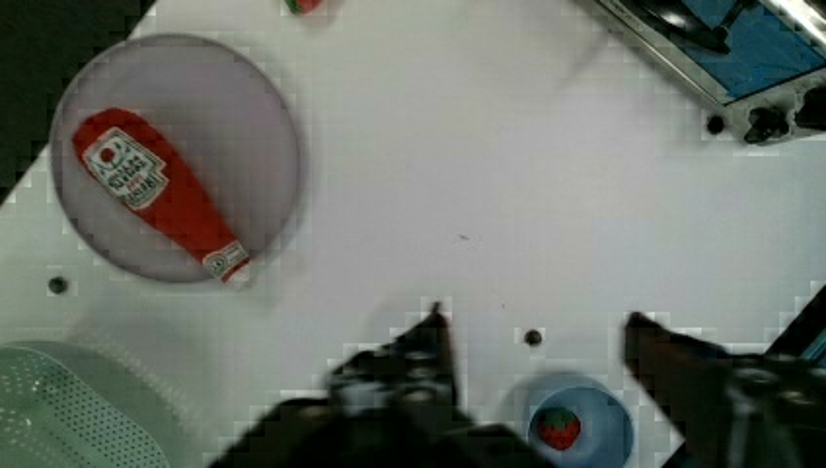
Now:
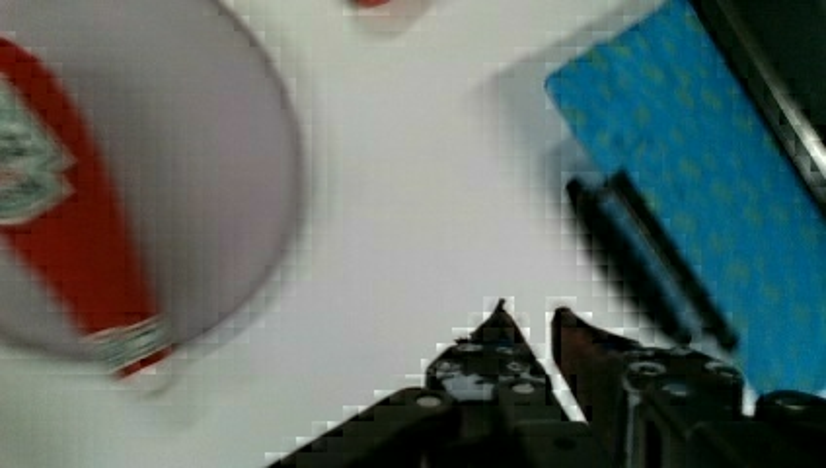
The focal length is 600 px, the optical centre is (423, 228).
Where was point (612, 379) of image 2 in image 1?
on the gripper
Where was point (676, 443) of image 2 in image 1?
on the gripper
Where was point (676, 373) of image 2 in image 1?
on the gripper
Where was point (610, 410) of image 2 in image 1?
on the gripper
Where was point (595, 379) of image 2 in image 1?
on the gripper
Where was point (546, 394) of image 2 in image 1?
on the gripper
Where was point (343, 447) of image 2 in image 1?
on the gripper
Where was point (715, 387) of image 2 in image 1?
on the gripper
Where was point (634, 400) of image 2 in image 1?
on the gripper
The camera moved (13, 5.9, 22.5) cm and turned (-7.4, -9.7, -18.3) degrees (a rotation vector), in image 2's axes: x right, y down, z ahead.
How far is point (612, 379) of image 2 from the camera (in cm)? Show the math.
Same point in image 1: it moves with the camera, so can't triangulate
Depth by eye ≈ 13.3 cm
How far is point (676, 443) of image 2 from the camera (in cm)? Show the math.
Same point in image 1: it moves with the camera, so can't triangulate
Depth by eye ≈ 10.9 cm
